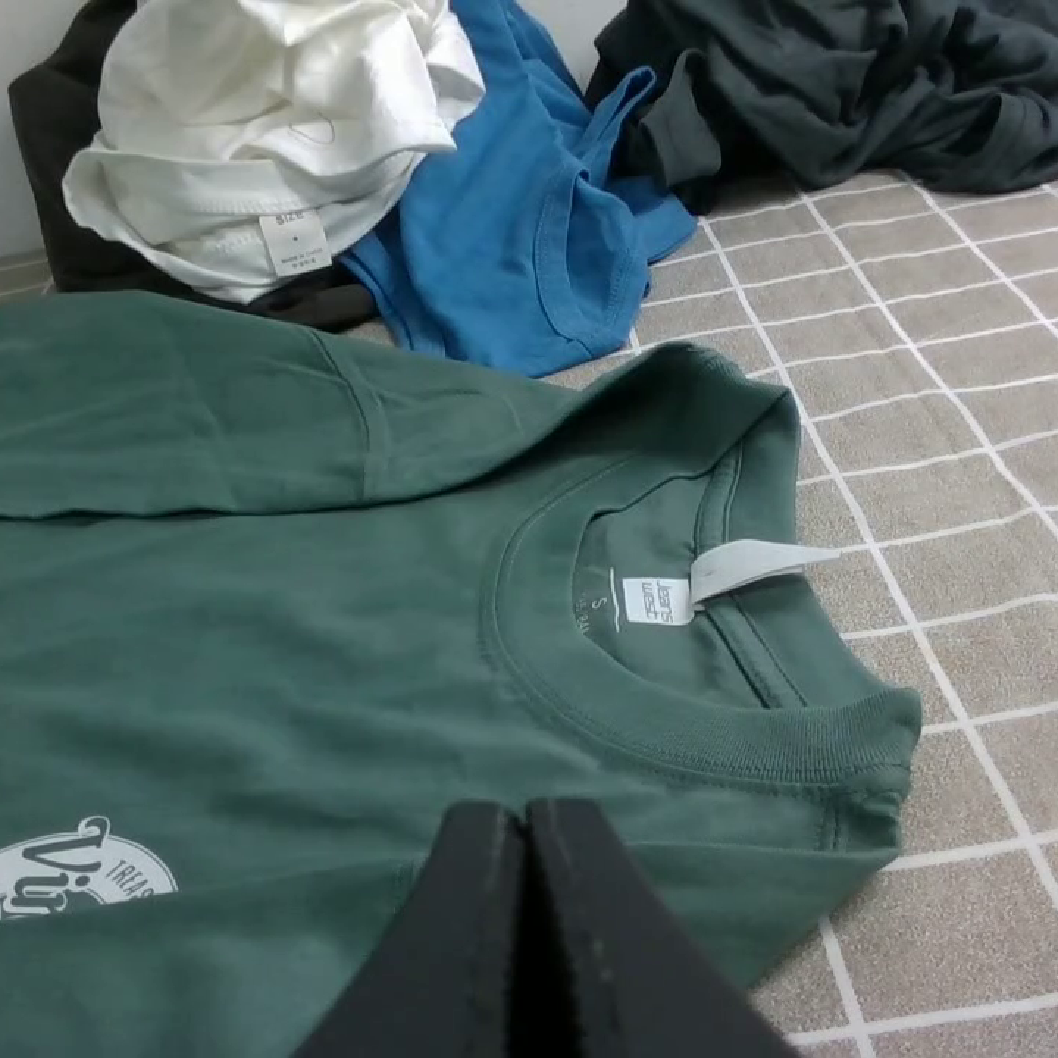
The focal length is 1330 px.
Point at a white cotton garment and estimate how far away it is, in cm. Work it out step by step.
Pixel: (279, 100)
Opposite edges: (83, 151), (450, 151)
Span in the image = 450 - 83 = 367 px
Real span ≈ 16.8 cm
Distance from the camera = focal length * real span / span in the image = 1330 * 16.8 / 367 = 60.9 cm
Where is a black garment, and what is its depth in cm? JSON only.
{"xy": [939, 90], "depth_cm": 65.1}
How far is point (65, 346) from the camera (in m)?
0.57
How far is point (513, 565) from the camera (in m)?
0.43
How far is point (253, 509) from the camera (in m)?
0.48
